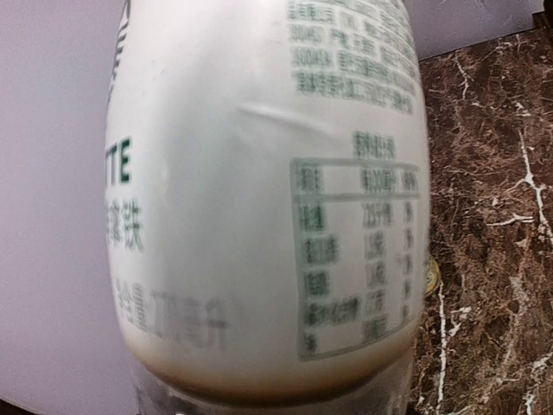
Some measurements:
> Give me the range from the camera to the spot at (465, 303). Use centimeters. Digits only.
30.7
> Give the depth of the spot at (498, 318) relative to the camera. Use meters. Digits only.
0.263
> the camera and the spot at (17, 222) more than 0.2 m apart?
Yes
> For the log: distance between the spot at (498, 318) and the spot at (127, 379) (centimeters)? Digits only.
69.3
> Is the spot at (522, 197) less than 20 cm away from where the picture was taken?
No
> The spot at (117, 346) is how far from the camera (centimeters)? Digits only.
52.9
